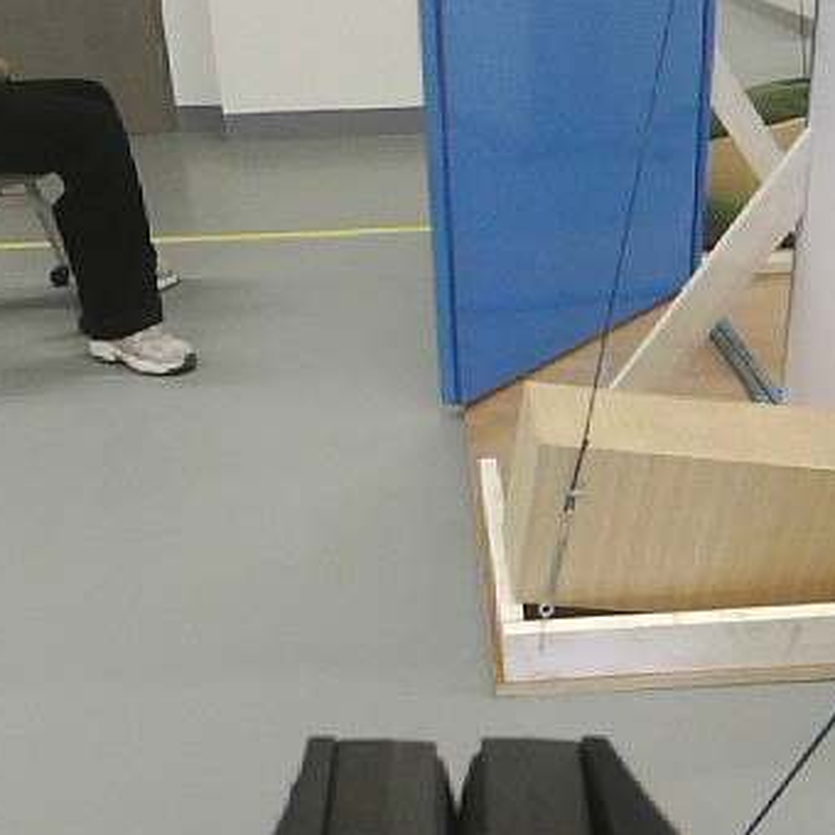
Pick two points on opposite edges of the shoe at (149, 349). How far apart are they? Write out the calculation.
Real size ≈ 24.3 cm
Edge pixels: (89, 349), (192, 349)
Apparent size = 192 − 89 = 103 px
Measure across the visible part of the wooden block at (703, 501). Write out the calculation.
Real size ≈ 28.9 cm
Edge pixels: (694, 608), (713, 402)
Apparent size = √((713 − 694)² + (608 − 402)²) = 207 px
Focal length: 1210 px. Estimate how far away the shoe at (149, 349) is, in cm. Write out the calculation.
Depth = focal length × real size / apparent size = 1210 × 24.3 / 103 = 285.5 cm
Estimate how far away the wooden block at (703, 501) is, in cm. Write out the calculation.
Depth = focal length × real size / apparent size = 1210 × 28.9 / 207 = 168.9 cm
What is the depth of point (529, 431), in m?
1.61
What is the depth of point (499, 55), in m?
2.18
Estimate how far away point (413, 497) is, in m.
2.15
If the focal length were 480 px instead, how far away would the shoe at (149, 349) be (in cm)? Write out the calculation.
Depth = focal length × real size / apparent size = 480 × 24.3 / 103 = 113.2 cm
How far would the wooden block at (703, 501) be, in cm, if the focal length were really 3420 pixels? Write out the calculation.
Depth = focal length × real size / apparent size = 3420 × 28.9 / 207 = 477.5 cm
